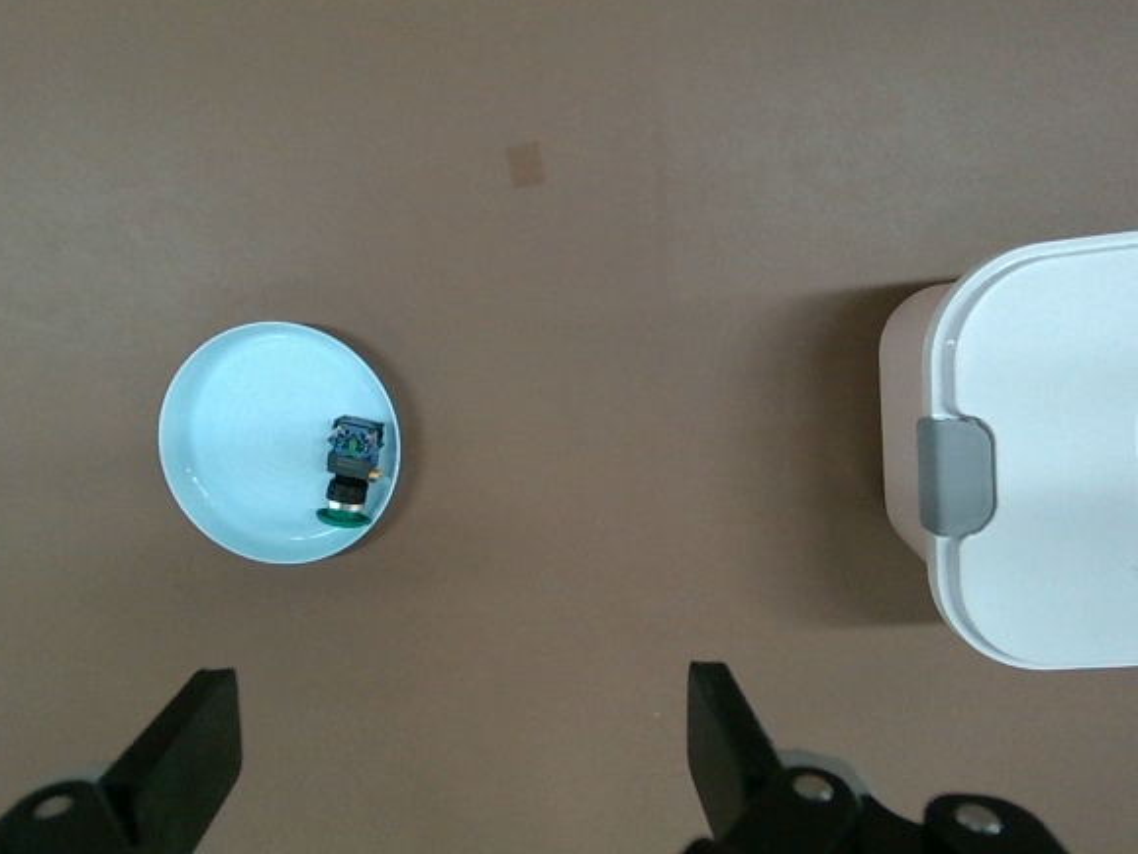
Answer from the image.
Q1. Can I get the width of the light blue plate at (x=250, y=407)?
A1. 18.3 centimeters, roughly.

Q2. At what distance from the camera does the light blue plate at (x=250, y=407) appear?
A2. Its depth is about 58.0 centimeters.

